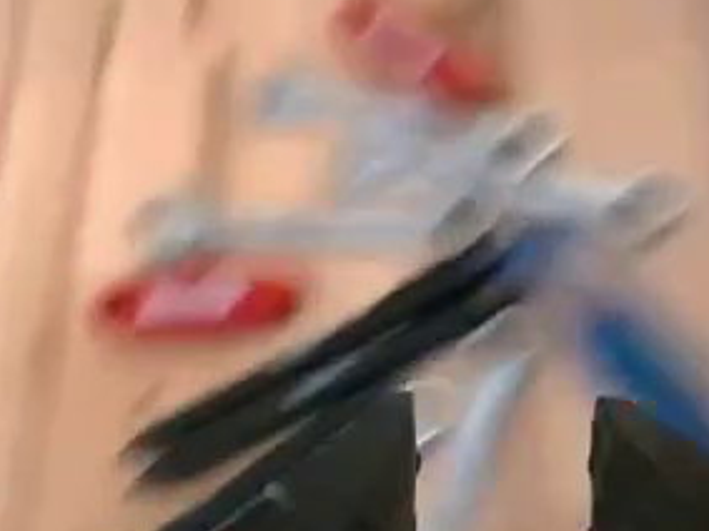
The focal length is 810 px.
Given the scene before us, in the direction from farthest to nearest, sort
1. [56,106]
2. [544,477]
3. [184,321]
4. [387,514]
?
[56,106] > [184,321] > [544,477] > [387,514]

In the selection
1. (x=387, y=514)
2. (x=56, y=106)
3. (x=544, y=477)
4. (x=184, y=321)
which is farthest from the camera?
(x=56, y=106)

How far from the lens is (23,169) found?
351 millimetres

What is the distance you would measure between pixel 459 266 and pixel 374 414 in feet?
0.595

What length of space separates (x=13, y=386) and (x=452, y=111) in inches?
7.55

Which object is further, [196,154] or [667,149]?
[196,154]

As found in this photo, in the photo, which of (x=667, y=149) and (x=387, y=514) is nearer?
(x=387, y=514)

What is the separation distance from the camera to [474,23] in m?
0.319

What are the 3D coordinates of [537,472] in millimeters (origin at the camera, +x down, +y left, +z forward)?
(64, -57, 245)

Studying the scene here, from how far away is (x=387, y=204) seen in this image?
11.51 inches

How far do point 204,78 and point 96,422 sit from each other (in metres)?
0.145

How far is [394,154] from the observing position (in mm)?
301

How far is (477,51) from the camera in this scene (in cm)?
31.3

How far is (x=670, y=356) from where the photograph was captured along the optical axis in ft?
0.803

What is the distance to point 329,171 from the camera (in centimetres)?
30.8

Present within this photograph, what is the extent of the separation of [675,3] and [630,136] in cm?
6.1

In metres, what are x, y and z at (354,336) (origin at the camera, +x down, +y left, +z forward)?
(0.024, -0.001, 0.276)

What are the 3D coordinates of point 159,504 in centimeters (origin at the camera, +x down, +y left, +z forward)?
(8.0, 6.5, 27.6)

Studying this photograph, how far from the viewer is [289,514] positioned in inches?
2.81

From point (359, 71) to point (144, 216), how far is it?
0.101 metres

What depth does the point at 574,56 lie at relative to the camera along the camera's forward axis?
30.0cm

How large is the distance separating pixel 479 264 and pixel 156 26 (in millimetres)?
188

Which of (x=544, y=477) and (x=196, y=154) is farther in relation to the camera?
(x=196, y=154)
